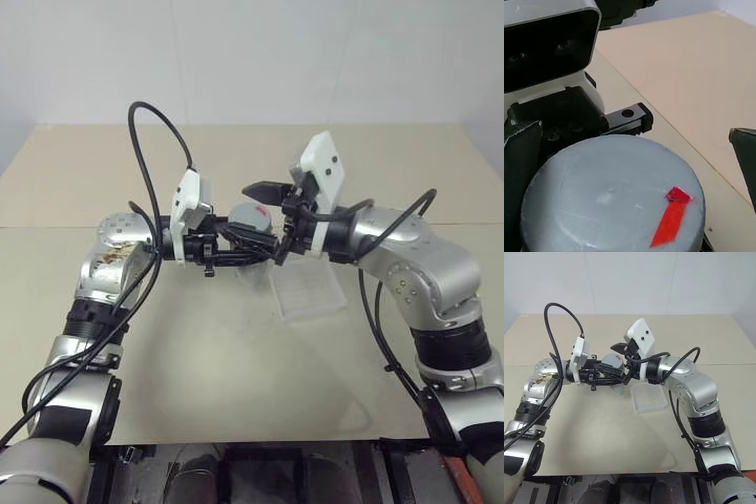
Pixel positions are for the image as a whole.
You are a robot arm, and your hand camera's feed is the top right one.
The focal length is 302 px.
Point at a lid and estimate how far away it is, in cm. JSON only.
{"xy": [610, 209], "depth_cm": 7.5}
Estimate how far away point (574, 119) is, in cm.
12.2
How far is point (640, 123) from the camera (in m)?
0.138
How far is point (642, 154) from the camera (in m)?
0.090
